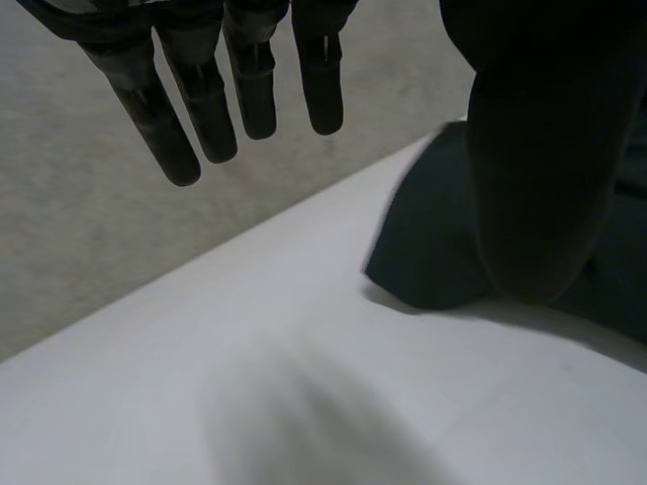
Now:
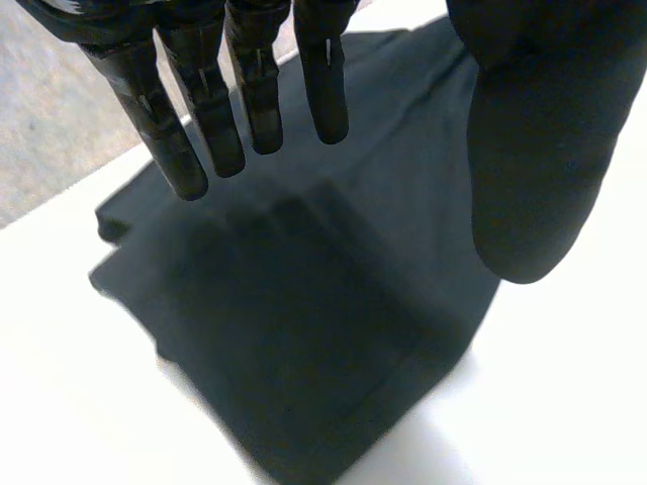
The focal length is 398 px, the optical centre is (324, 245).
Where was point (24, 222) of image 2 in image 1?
[70, 333]
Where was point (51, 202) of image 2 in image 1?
[100, 312]
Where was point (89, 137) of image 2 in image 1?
[150, 248]
